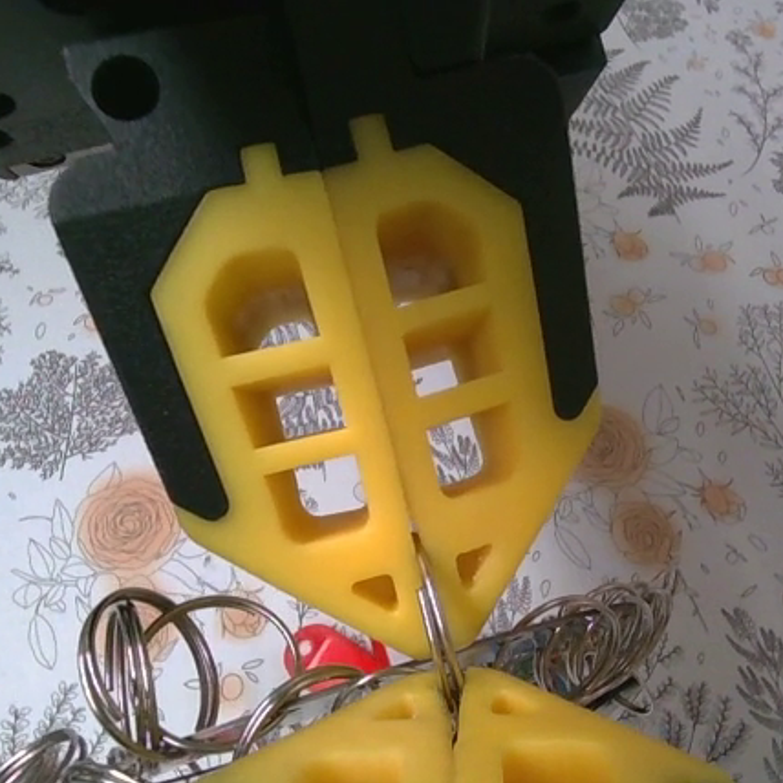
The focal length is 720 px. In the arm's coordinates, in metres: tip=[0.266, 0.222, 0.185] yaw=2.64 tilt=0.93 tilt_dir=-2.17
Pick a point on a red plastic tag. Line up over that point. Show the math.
Red plastic tag: at (332, 652)
Going straight down, the gripper lands at: (387, 770)
Error right in the image: about -0.021 m
Error up in the image: about 0.039 m
Image right, in the arm's axes = (cos(yaw), sin(yaw)) = (cos(2.64), sin(2.64)) = (-0.877, 0.481)
Image up, in the arm's axes = (-sin(yaw), cos(yaw)) = (-0.481, -0.877)
Move = error right * image right + error up * image up = -0.021 * (-0.877, 0.481) + 0.039 * (-0.481, -0.877) = (0.000, -0.044) m
Goal = tip + move = (0.266, 0.222) + (0.000, -0.044) = (0.266, 0.178) m
Length of the move = sqrt(0.000^2 + (-0.044)^2) = 0.044 m
Lined up before moving (within 0.02 m)? 0.044 >= 0.02, so no
